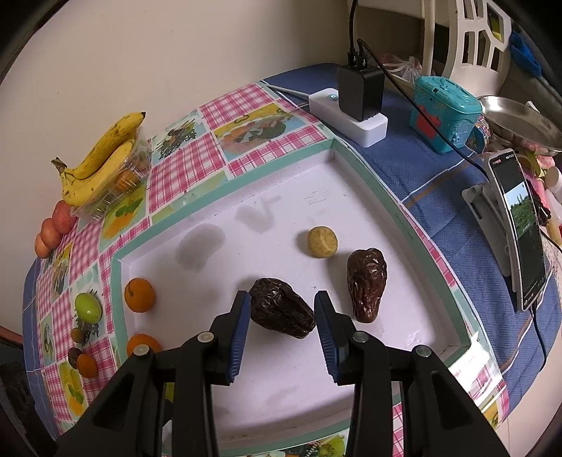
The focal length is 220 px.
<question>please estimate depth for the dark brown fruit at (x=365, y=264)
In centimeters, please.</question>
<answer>14 centimeters</answer>
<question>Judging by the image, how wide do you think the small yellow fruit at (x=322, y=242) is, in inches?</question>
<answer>1 inch</answer>
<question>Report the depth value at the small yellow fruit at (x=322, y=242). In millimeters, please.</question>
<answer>166 millimeters</answer>
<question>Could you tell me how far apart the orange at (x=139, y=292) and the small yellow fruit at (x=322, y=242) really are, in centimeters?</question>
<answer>18 centimeters</answer>
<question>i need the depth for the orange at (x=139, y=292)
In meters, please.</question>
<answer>0.18 meters</answer>
